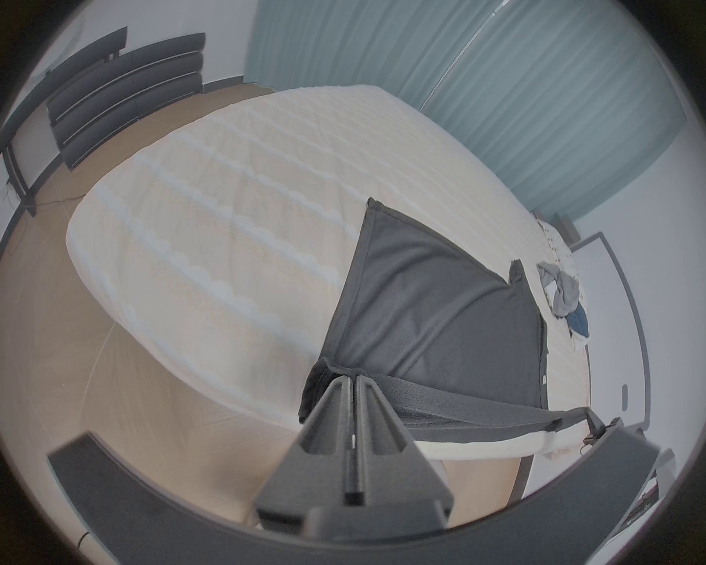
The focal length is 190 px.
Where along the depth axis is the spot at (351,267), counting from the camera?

0.230 m

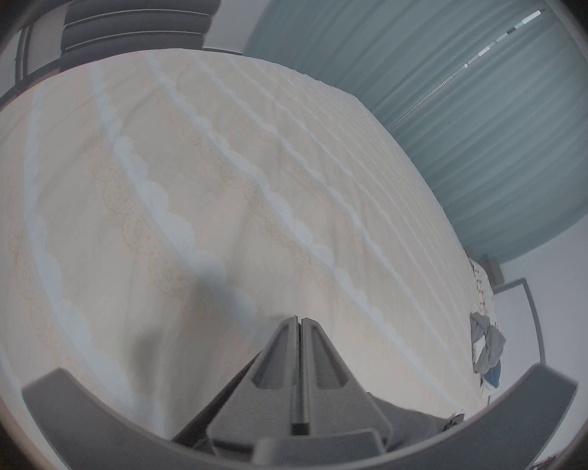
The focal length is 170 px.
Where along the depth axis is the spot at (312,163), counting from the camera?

0.205 m

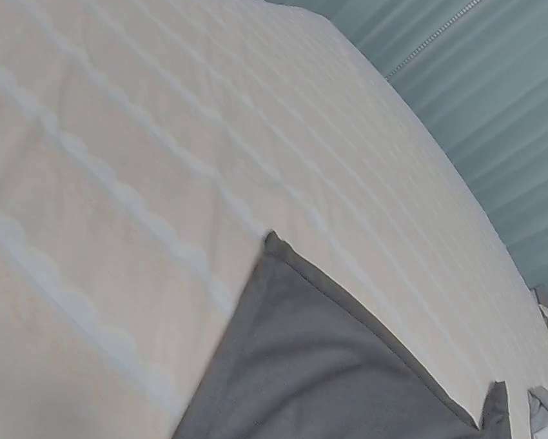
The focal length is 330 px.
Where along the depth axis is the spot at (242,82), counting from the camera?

0.426 m

